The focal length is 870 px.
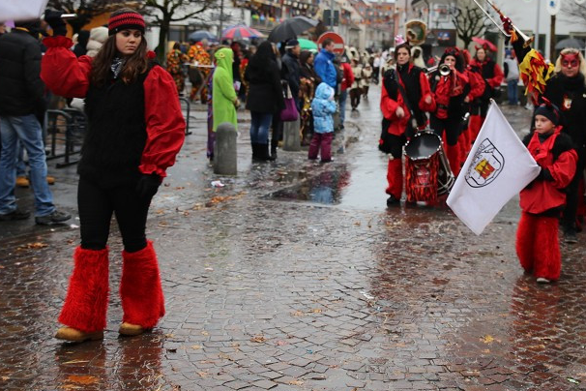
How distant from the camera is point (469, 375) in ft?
16.4

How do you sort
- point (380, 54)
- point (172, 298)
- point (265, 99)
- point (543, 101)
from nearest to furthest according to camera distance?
point (172, 298)
point (543, 101)
point (265, 99)
point (380, 54)

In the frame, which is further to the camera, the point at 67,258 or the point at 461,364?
the point at 67,258

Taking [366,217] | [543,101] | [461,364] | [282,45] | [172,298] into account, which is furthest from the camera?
[282,45]

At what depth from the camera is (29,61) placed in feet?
27.4

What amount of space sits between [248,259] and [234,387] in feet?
9.17

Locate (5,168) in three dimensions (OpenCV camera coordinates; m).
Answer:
(-2.78, -0.27, 8.69)

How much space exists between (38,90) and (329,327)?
163 inches

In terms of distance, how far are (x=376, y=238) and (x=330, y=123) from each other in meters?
5.54

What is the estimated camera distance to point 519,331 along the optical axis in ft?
19.0

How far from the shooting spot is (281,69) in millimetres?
14454

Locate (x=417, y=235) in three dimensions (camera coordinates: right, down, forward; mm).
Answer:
(1254, 406, 8700)

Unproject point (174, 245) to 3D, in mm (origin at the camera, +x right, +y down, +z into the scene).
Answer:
(-1069, 449, 8043)

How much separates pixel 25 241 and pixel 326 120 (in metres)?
6.63

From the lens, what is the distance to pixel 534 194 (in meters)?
6.97

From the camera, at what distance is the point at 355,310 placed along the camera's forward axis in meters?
6.17

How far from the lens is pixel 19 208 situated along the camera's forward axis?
9.09m

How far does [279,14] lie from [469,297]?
72899 mm

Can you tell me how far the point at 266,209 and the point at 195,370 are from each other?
487cm

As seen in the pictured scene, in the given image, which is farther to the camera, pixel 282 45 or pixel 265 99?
pixel 282 45

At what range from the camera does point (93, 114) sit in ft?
17.7

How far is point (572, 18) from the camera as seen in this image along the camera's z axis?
35745 millimetres

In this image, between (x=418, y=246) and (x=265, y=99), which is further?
(x=265, y=99)
